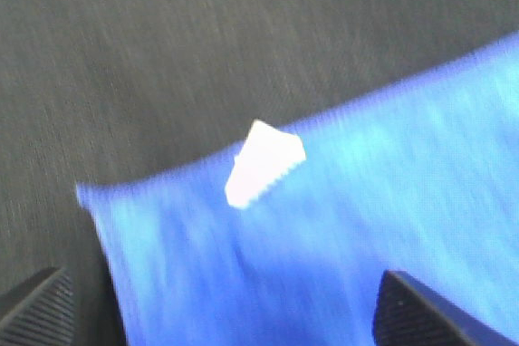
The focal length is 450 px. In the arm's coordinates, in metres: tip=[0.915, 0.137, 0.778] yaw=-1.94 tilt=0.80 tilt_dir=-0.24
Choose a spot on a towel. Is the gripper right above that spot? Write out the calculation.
Towel: at (238, 286)
Spot straight below the gripper: (240, 322)
Gap right in the picture ≈ 0.000 m
Gap up in the picture ≈ 0.013 m
Picture right, in the arm's axes = (cos(yaw), sin(yaw)) = (cos(-1.94), sin(-1.94)) = (-0.361, -0.933)
Picture up, in the arm's axes = (-sin(yaw), cos(yaw)) = (0.933, -0.361)
Move = gap right × picture right + gap up × picture up = 0.000 × (-0.361, -0.933) + 0.013 × (0.933, -0.361) = (0.012, -0.005) m
New position = tip + move = (0.915, 0.137) + (0.012, -0.005) = (0.927, 0.132) m
Distance to move = √(0.012² + (-0.005)²) = 0.013 m
Lined up (within 0.02 m)? 0.013 < 0.02, so yes
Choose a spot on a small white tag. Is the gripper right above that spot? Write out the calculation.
Small white tag: at (263, 163)
Spot straight below the gripper: (240, 322)
Gap right in the picture ≈ 0.010 m
Gap up in the picture ≈ 0.063 m
Picture right, in the arm's axes = (cos(yaw), sin(yaw)) = (cos(-1.94), sin(-1.94)) = (-0.361, -0.933)
Picture up, in the arm's axes = (-sin(yaw), cos(yaw)) = (0.933, -0.361)
Move = gap right × picture right + gap up × picture up = 0.010 × (-0.361, -0.933) + 0.063 × (0.933, -0.361) = (0.055, -0.032) m
New position = tip + move = (0.915, 0.137) + (0.055, -0.032) = (0.970, 0.105) m
Distance to move = √(0.055² + (-0.032)²) = 0.064 m
Lined up (within 0.02 m)? 0.064 ≥ 0.02, so no
